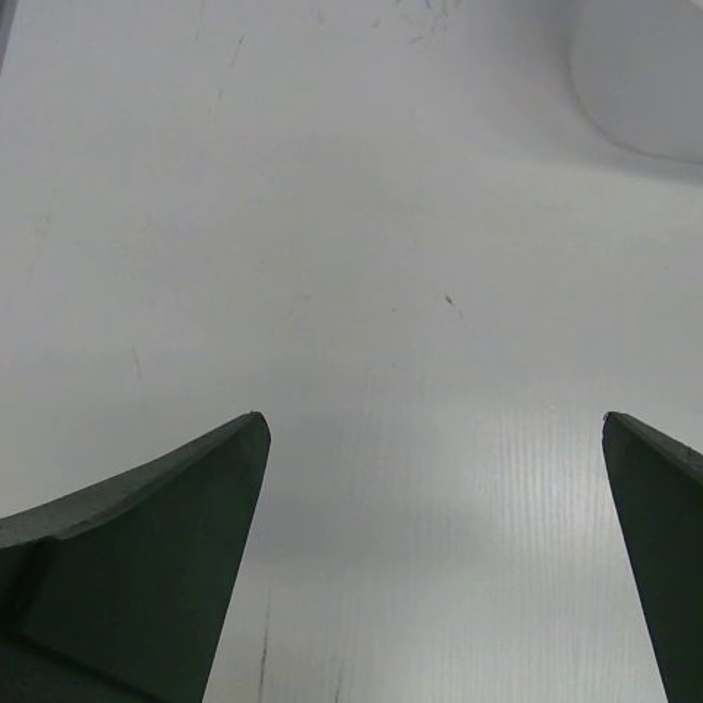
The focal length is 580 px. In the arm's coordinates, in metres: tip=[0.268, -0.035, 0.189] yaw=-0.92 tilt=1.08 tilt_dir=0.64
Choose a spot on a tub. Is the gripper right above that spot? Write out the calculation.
Tub: at (699, 101)
Spot straight below the gripper: (431, 453)
Error right in the image ≈ 0.136 m
Error up in the image ≈ 0.173 m
Image right, in the arm's axes = (cos(yaw), sin(yaw)) = (cos(-0.92), sin(-0.92)) = (0.606, -0.796)
Image up, in the arm's axes = (-sin(yaw), cos(yaw)) = (0.796, 0.606)
Move = error right · image right + error up · image up = 0.136 · (0.606, -0.796) + 0.173 · (0.796, 0.606) = (0.220, -0.003) m
New position = tip + move = (0.268, -0.035) + (0.220, -0.003) = (0.488, -0.038) m
Length of the move = √(0.220² + (-0.003)²) = 0.220 m
Lined up (within 0.02 m)? 0.220 ≥ 0.02, so no
